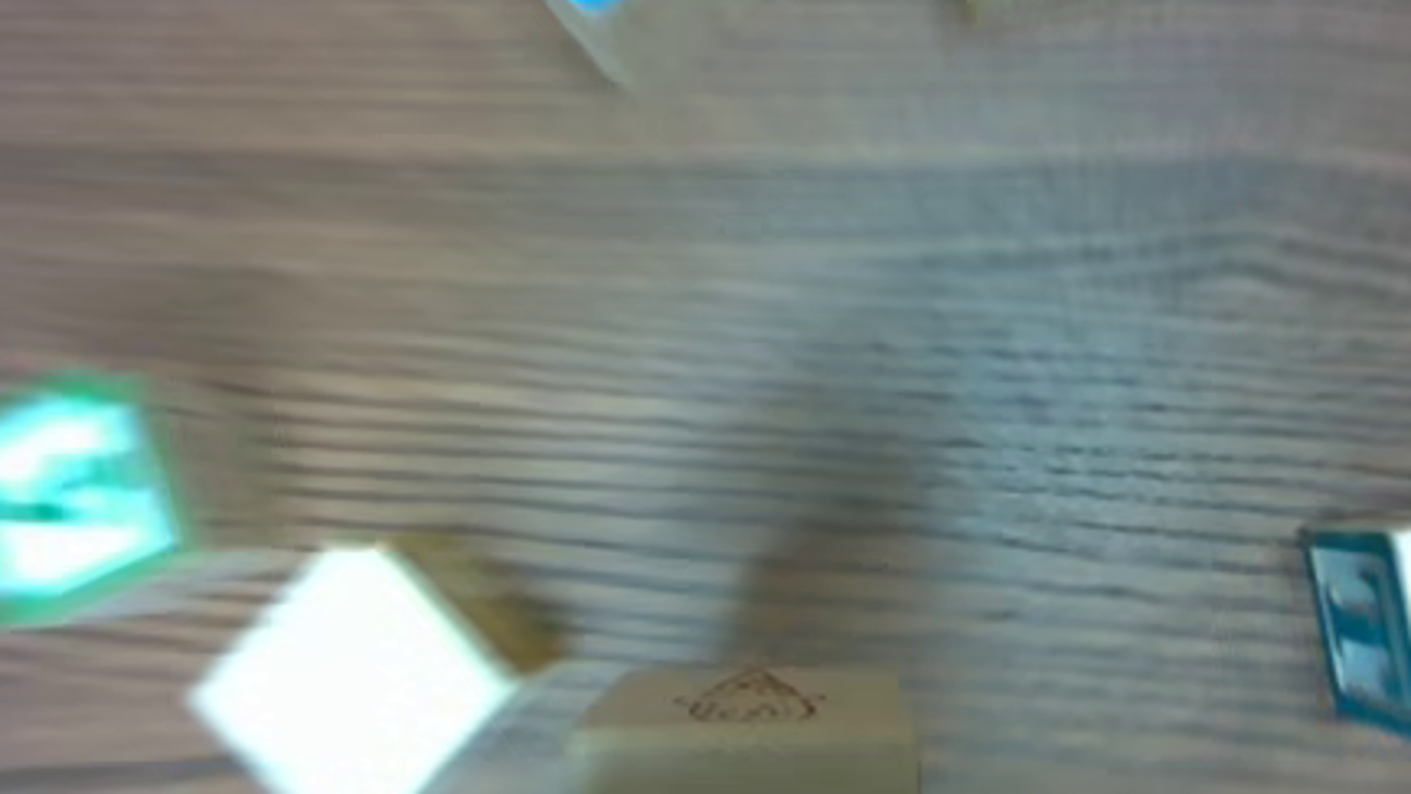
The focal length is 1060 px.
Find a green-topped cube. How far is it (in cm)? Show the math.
Position in the image: (80, 481)
Opposite edges: (52, 379), (128, 608)
Apparent size = sqrt((128 - 52)^2 + (608 - 379)^2) = 241 px
True size: about 3.5 cm
Depth = focal length * true size / apparent size = 1060 * 3.5 / 241 = 15.4 cm
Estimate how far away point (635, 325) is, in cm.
17.4
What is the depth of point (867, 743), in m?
0.089
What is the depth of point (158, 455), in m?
0.151
